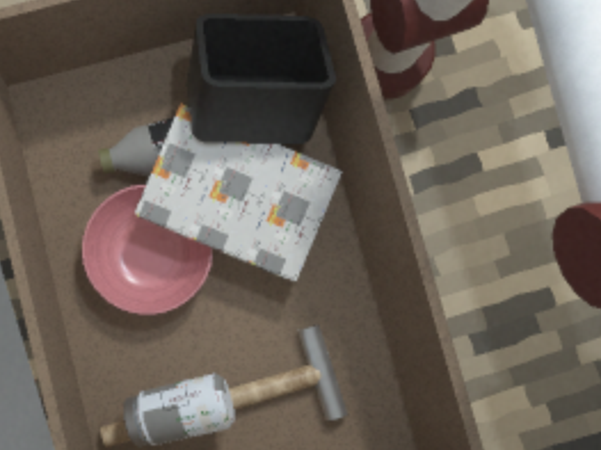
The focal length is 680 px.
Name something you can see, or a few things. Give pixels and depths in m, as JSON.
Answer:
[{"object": "jar", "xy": [179, 410], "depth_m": 0.710}, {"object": "book", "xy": [238, 197], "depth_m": 0.786}, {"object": "bin", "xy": [259, 60], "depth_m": 0.830}, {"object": "bowl", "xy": [140, 259], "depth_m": 0.819}]

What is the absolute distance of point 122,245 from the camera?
818mm

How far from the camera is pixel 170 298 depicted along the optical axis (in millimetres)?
798

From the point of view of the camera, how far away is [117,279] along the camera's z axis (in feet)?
2.632

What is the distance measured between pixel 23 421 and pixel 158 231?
103.9cm

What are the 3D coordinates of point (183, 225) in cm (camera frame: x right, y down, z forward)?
(-13.3, 0.0, 76.9)

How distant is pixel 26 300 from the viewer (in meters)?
0.632

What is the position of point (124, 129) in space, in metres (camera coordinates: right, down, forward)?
(-0.222, -0.121, 0.846)

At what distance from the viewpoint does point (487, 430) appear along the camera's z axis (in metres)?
0.870

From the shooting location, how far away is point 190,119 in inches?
30.80

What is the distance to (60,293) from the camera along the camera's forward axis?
0.798 m

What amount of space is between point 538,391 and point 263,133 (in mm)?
454

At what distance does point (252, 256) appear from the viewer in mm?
783
